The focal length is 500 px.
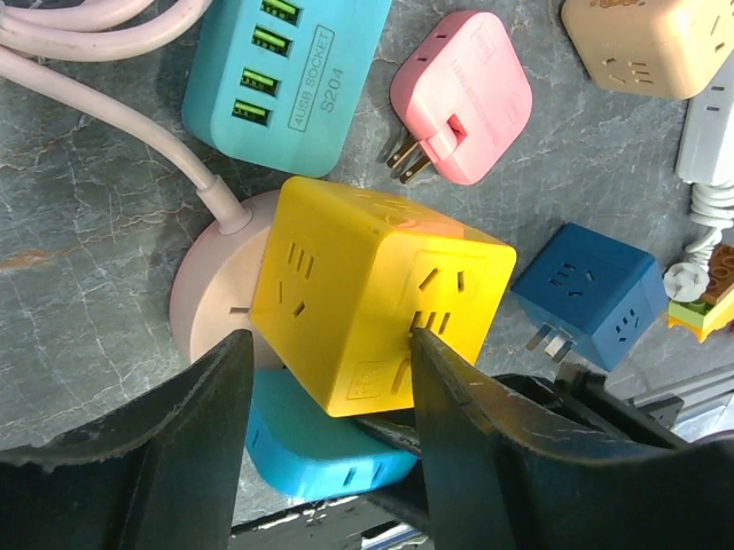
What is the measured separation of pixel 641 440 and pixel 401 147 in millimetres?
148

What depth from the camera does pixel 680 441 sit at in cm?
18.8

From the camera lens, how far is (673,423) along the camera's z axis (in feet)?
2.01

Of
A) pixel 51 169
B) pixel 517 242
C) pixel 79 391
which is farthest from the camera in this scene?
pixel 517 242

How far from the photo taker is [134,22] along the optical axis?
148 mm

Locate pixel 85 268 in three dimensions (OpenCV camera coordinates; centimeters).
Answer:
(-10.1, -0.2, 17.2)

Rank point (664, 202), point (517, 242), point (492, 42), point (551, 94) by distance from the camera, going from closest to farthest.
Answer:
point (492, 42) → point (551, 94) → point (517, 242) → point (664, 202)

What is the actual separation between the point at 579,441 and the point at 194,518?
6.3cm

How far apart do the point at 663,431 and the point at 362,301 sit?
0.13m

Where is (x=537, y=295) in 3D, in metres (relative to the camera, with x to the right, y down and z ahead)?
(0.103, 0.012, 0.310)

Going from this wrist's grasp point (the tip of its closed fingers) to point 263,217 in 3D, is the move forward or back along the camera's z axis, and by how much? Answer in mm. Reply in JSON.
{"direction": "forward", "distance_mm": 31}

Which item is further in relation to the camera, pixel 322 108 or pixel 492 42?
pixel 492 42

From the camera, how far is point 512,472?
0.06 m

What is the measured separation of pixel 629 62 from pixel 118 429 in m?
0.27

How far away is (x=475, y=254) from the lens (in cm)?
14.9

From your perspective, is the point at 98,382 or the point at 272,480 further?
the point at 98,382

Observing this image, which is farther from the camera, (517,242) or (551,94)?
(517,242)

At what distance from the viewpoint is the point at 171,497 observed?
71 mm

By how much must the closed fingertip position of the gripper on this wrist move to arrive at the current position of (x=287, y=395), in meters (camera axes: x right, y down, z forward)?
(-0.018, 0.025, 0.030)

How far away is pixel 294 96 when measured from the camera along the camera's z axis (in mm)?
158

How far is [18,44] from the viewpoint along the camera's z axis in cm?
12.0

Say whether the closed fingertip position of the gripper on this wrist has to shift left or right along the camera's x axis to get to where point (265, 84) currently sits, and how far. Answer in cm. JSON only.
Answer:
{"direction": "left", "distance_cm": 2.1}

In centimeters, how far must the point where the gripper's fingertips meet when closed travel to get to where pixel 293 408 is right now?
4.1

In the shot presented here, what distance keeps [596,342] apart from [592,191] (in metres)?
0.10

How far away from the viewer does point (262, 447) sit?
0.16 m

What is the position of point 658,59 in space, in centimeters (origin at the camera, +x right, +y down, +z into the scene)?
(13.0, -9.7, 22.9)

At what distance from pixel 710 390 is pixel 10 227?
78.6 centimetres
